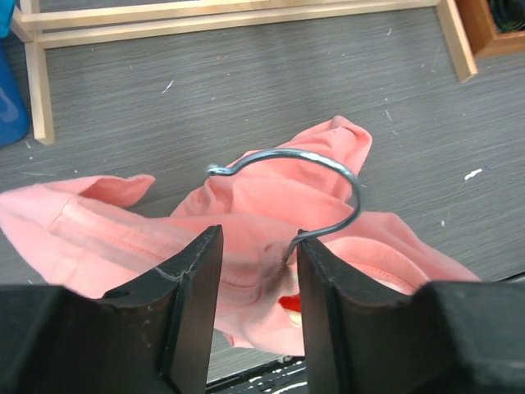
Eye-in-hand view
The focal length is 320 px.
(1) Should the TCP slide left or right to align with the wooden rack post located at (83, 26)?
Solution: Left
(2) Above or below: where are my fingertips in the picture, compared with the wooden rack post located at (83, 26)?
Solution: Below
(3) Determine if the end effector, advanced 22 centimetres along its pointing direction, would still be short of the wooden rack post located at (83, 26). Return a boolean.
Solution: True
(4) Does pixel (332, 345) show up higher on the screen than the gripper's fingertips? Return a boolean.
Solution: False
